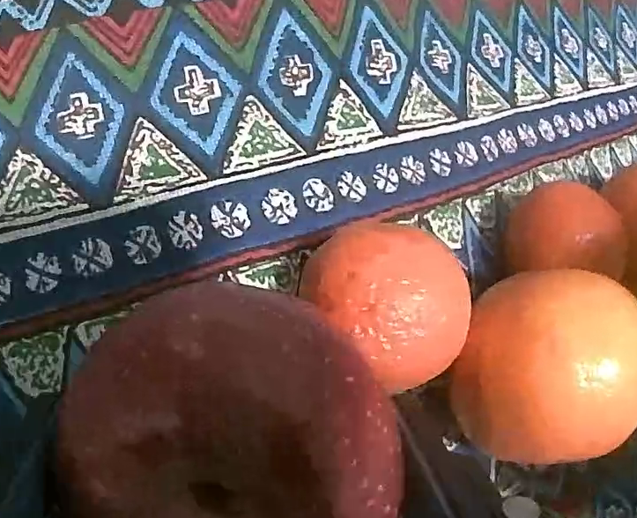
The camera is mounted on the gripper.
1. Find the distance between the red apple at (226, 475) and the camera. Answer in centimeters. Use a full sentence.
The red apple at (226, 475) sits 8.0 cm from the camera.
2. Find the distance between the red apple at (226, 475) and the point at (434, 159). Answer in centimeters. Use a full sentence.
The red apple at (226, 475) and the point at (434, 159) are 14.7 cm apart.
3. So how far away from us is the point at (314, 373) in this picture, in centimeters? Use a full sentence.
In this image, the depth of the point at (314, 373) is roughly 8.8 cm.
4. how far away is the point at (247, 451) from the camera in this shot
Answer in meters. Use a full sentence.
In camera coordinates, the point at (247, 451) has a depth of 0.080 m.
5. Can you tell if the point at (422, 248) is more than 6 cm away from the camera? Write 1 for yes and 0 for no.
1
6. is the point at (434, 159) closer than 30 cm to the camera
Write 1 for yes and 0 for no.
1
